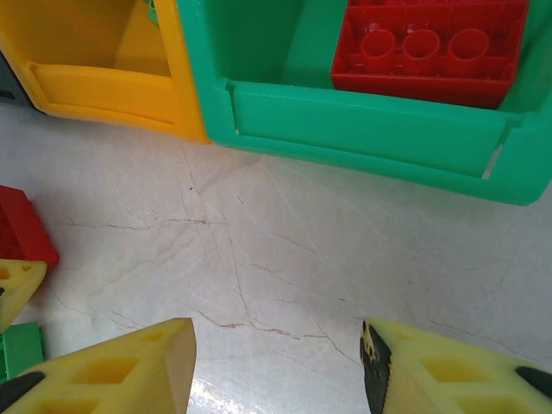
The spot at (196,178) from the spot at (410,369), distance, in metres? 0.147
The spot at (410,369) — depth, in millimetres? 63
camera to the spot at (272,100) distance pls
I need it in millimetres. 123
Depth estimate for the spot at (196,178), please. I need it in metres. 0.185
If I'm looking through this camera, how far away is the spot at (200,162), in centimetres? 18.6
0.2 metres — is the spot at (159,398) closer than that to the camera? yes
